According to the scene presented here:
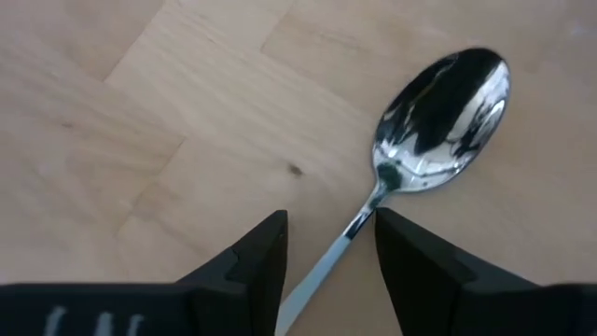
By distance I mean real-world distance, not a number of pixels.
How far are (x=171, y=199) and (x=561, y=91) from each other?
0.147 meters

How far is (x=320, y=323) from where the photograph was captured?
101 millimetres

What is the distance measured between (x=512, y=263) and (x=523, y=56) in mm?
75

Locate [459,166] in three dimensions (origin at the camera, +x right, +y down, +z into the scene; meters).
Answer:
(0.052, -0.001, 0.097)

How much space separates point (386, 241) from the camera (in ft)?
0.300

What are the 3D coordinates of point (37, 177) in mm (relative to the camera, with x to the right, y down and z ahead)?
(-105, 3, 120)

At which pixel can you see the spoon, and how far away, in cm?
(446,105), 9.7 cm

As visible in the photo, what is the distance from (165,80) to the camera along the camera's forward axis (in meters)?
0.122

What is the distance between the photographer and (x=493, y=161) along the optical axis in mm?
104

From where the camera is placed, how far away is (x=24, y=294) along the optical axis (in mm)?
35

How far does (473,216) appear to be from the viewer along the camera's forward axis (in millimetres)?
102

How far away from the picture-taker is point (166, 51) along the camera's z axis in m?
0.125

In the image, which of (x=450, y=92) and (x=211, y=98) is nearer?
(x=450, y=92)

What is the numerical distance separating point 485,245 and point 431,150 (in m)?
0.037

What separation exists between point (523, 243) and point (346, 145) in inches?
2.65

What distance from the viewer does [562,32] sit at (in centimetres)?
11.0
